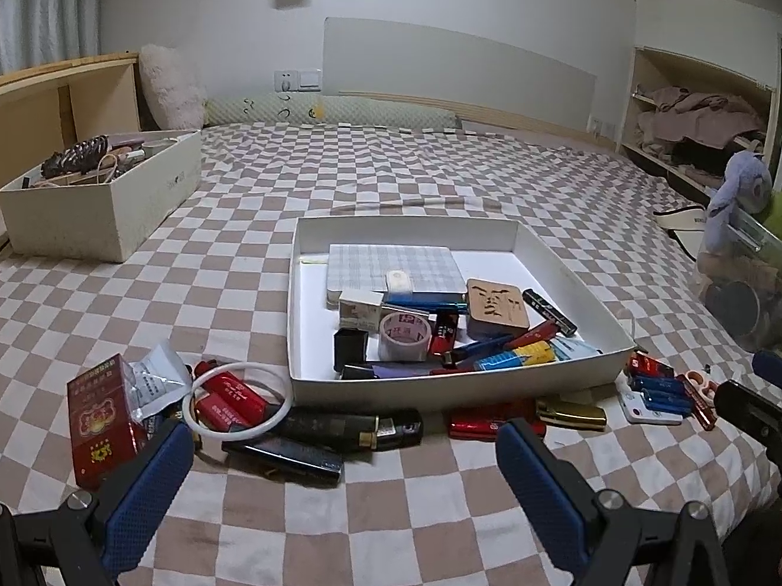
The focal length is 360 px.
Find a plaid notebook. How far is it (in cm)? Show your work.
Position in the image: (360, 267)
Edges: (327, 273), (460, 273)
Span in the image = 460 - 327 = 133 px
True span: about 14.8 cm
Depth = focal length * true span / span in the image = 360 * 14.8 / 133 = 40.1 cm
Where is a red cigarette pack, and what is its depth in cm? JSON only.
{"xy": [107, 437], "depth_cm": 18.7}
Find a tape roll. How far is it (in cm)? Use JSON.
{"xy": [402, 333], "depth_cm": 31.2}
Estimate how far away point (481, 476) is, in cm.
22.3
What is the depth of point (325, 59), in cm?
106.6
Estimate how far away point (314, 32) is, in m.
0.99
